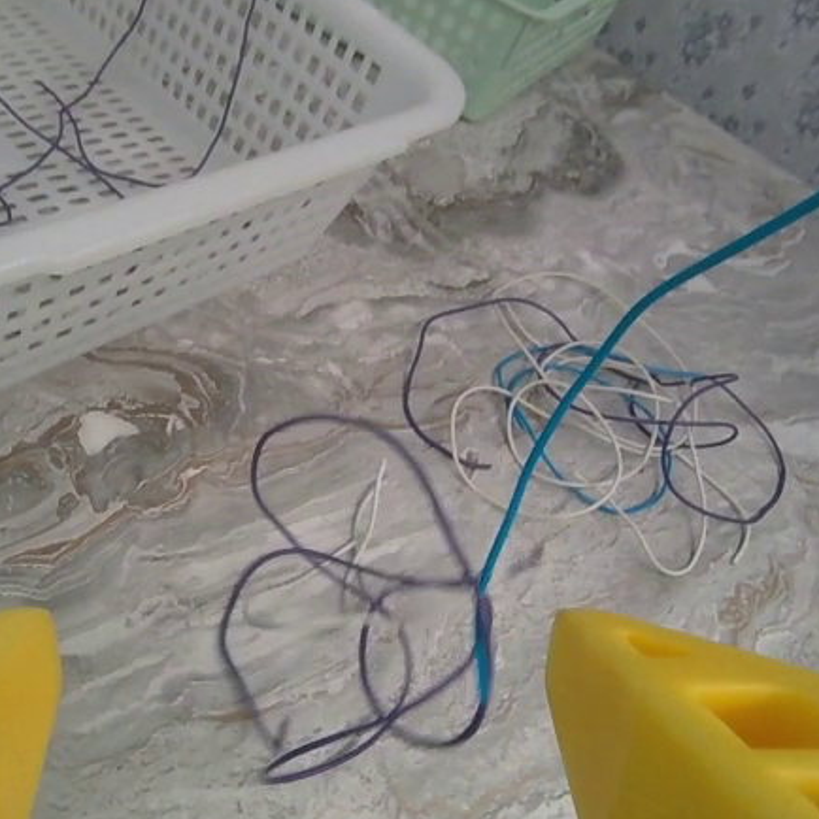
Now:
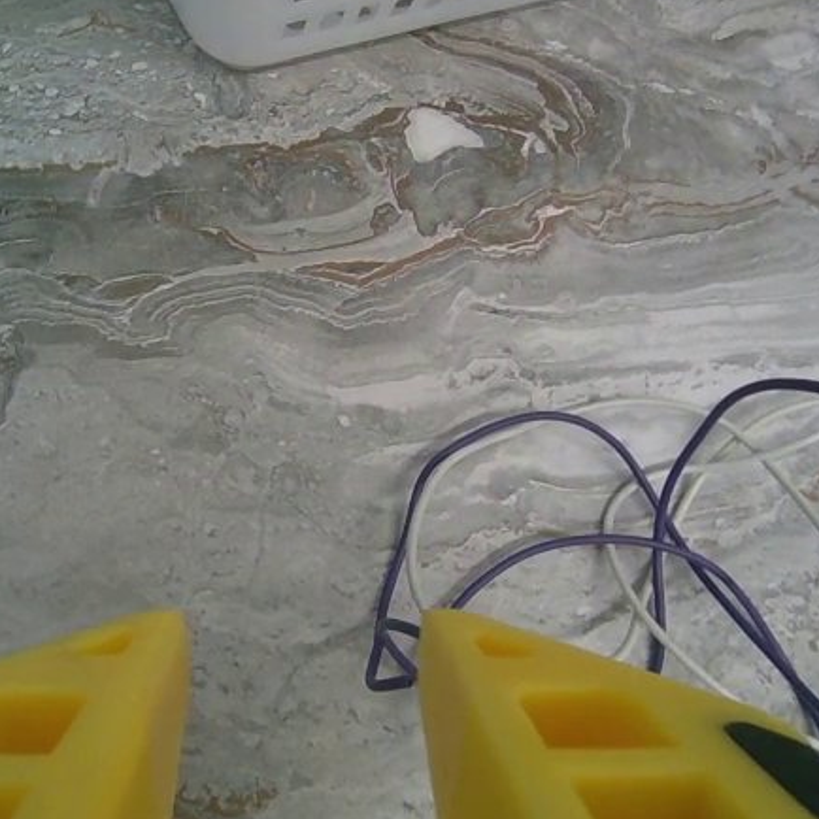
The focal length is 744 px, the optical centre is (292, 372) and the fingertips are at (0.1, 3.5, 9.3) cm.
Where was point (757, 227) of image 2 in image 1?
[337, 451]
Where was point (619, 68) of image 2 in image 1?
[233, 351]
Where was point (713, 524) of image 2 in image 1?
[323, 678]
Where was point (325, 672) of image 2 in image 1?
out of view
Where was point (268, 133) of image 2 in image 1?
out of view
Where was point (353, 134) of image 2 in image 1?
[38, 444]
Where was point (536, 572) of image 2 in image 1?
[200, 750]
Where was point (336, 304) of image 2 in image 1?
[35, 582]
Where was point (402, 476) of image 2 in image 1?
[97, 704]
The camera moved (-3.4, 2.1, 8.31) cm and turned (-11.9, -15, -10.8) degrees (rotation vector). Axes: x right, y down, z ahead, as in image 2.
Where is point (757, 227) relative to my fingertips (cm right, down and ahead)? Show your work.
Match in image 1: (337, 451)
Lens distortion: small
Corrected for the turn = (337, 451) rotated by (11.9, 15, 10.8) degrees = (538, 323)
Disparity in x = 538 − 757 = -219 px
Pixels from centre = 538 − 292 = 246 px
Depth = (focal length × move right − pixels from centre × move ahead) / disparity = (744 × (-3.4) − 246 × 8.31) / (-219) = (-2529.6 − 2044.26) / (-219) = -4573.86 / (-219) = 20.9 cm
Right of the camera ≈ 13.3 cm
Down from the camera ≈ -4.1 cm
Offset = (right, down, depth) − fingertips = (13.3, -4.1, 20.9) − (0.1, 3.5, 9.3) = (13.2, -7.6, 11.6) cm
Between the fingers? no
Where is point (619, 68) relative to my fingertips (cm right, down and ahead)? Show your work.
Match in image 1: (233, 351)
Lens distortion: small
Corrected for the turn = (233, 351) rotated by (11.9, 15, 10.8) degrees = (451, 199)
Disparity in x = 451 − 619 = -168 px
Pixels from centre = 451 − 292 = 159 px
Depth = (focal length × move right − pixels from centre × move ahead) / disparity = (744 × (-3.4) − 159 × 8.31) / (-168) = (-2529.6 − 1321.29) / (-168) = -3850.89 / (-168) = 22.9 cm
Right of the camera ≈ 10.2 cm
Down from the camera ≈ -9.5 cm
Offset = (right, down, depth) − fingertips = (10.2, -9.5, 22.9) − (0.1, 3.5, 9.3) = (10.1, -13.0, 13.6) cm
Between the fingers? no
